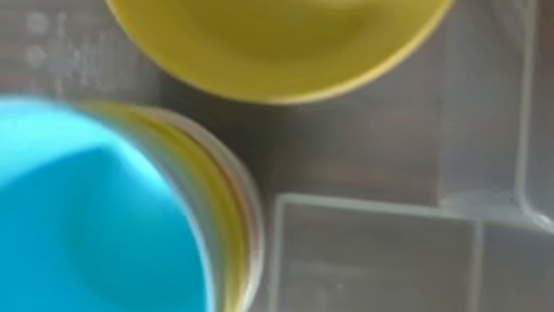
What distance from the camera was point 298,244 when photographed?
29.0 centimetres

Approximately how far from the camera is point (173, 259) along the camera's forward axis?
8.07 inches

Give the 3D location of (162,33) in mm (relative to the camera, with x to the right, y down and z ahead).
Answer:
(-39, -42, 234)

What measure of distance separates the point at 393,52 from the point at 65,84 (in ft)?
0.470

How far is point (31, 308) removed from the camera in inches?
6.96

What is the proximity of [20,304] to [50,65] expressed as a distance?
5.72 inches

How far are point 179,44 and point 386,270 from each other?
0.122m

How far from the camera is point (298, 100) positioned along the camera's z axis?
225 millimetres

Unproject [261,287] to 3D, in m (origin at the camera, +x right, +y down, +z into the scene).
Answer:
(-0.007, 0.053, 0.292)

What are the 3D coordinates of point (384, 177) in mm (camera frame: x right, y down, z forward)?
(40, 8, 286)

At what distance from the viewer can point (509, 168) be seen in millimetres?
285

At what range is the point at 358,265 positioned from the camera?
28.9 cm

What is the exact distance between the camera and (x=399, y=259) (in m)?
0.288

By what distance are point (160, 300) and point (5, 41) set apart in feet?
0.511

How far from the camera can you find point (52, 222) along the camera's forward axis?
0.630 ft

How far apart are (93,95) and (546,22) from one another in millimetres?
178

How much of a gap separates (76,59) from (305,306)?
0.140 meters

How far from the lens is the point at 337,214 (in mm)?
289
